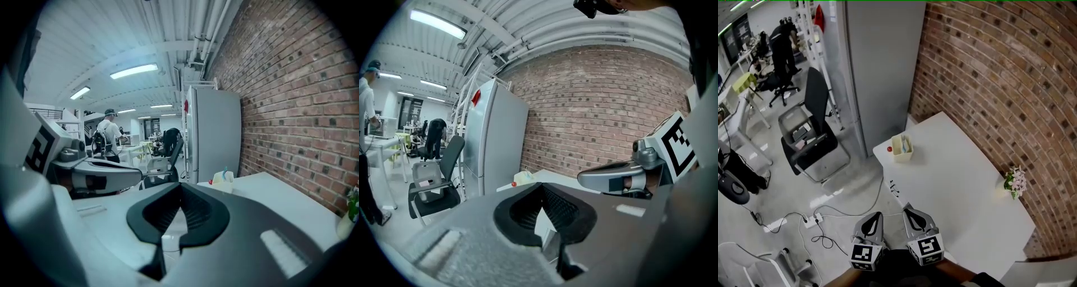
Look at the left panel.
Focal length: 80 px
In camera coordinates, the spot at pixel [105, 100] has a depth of 2.9 m.
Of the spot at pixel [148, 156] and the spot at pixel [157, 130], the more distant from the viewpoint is the spot at pixel [157, 130].
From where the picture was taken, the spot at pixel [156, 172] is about 0.9 m away.
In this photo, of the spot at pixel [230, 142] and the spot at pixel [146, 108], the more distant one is the spot at pixel [146, 108].
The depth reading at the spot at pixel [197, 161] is 0.8 m.
